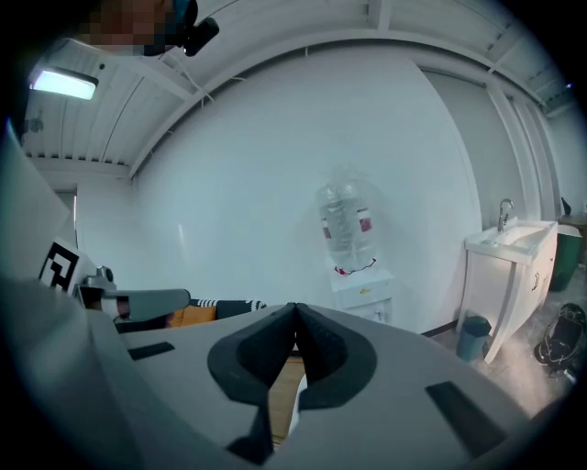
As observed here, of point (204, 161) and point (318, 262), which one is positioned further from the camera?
point (204, 161)

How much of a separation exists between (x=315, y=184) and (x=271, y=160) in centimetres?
37.5

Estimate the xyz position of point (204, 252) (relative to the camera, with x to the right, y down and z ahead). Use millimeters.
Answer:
(-861, 158, 1161)

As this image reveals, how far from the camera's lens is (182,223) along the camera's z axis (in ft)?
3.971

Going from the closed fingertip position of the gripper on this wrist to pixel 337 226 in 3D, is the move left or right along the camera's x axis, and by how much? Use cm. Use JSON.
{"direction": "right", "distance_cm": 19.6}

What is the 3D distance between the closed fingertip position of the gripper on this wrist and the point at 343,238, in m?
0.555

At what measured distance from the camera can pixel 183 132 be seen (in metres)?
1.141

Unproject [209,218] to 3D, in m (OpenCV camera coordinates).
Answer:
(-0.759, -0.151, 1.103)

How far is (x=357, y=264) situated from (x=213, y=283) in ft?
4.101

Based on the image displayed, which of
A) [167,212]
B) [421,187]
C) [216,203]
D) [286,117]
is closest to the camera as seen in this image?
[421,187]

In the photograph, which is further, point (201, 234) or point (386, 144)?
point (201, 234)

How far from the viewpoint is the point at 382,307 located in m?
0.567

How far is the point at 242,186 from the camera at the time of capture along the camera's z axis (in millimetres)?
989

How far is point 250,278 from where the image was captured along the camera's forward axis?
105.7 centimetres

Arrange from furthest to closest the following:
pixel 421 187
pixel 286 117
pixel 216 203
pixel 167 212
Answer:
pixel 167 212
pixel 216 203
pixel 286 117
pixel 421 187

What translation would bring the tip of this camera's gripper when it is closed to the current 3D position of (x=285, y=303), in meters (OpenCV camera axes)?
(-0.071, 0.464, 0.896)

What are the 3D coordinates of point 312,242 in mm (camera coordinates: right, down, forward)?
(108, 44, 901)

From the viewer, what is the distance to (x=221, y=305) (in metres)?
1.117

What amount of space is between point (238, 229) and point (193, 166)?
85.8 centimetres

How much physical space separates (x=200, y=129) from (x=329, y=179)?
144.9 centimetres

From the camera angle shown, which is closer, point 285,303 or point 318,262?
point 318,262

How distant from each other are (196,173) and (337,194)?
132.1 cm

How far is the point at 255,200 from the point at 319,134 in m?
0.646

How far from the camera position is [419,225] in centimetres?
71.7

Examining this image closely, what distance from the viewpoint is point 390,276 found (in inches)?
21.76

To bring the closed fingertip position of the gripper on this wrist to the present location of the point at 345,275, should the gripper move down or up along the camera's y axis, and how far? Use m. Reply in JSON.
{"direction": "down", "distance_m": 0.151}

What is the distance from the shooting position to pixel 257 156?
36.82 inches
